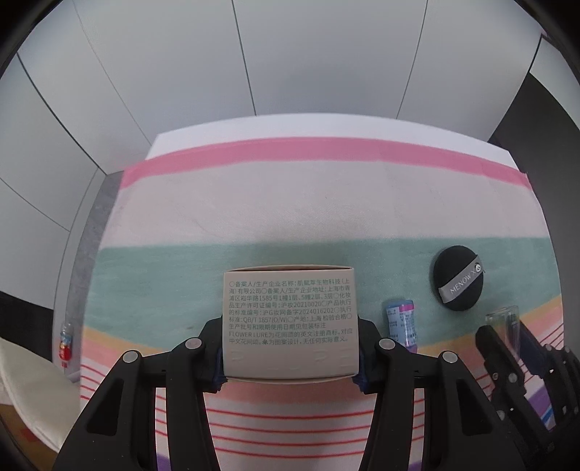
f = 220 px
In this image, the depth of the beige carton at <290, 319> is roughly 0.077 metres.
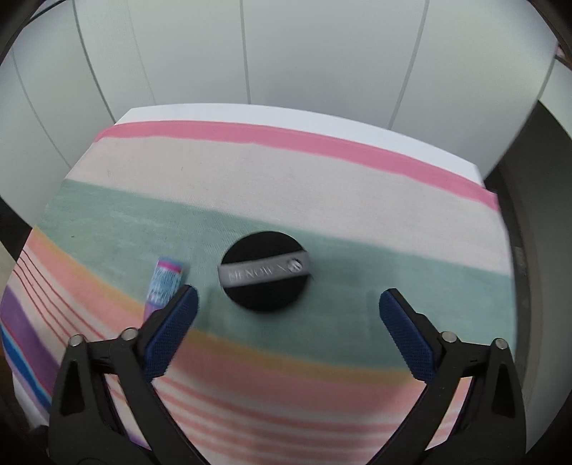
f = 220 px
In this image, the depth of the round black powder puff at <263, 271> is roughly 0.124 metres.
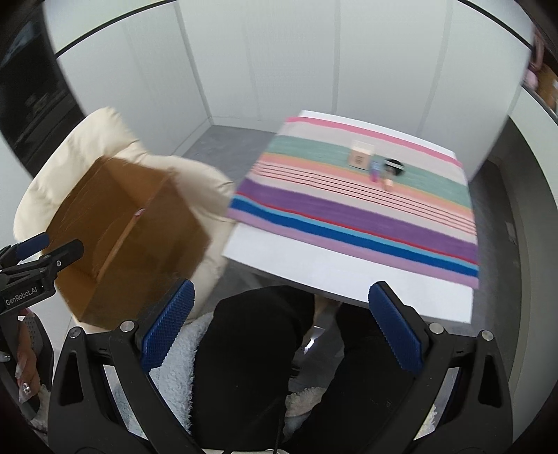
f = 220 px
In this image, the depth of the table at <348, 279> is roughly 0.362 metres.
